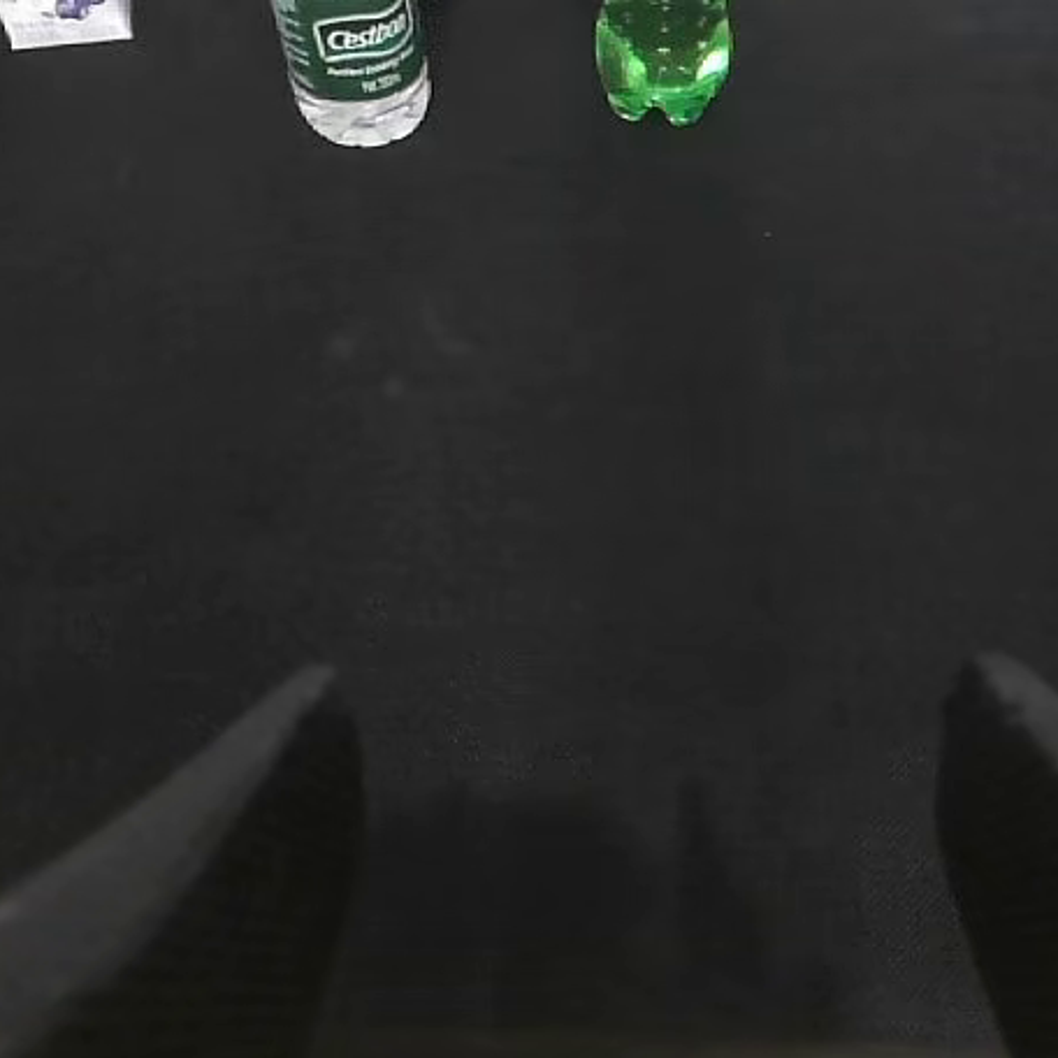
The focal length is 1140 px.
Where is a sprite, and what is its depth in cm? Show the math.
Location: (662, 54)
Endpoints: (597, 63), (729, 63)
Size in the image = 729 - 597 = 132 px
Real size ~ 5.5 cm
Depth = focal length * real size / size in the image = 1140 * 5.5 / 132 = 47.5 cm
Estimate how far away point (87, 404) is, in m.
0.396
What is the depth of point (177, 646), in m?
0.350
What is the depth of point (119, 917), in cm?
7.6
